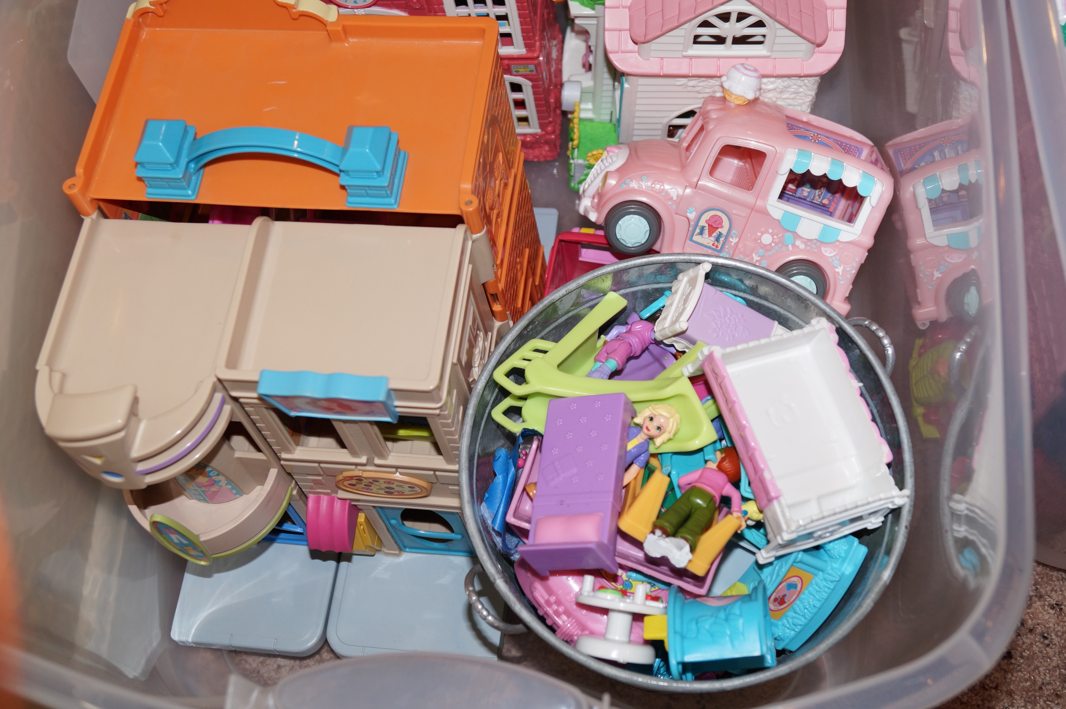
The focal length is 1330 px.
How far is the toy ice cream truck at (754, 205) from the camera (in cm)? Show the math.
Edges: (600, 159), (875, 235)
True size ≈ 21.2 cm
Apparent size = √((875 − 600)² + (235 − 159)²) = 285 px
Depth = focal length × true size / apparent size = 1330 × 21.2 / 285 = 98.9 cm
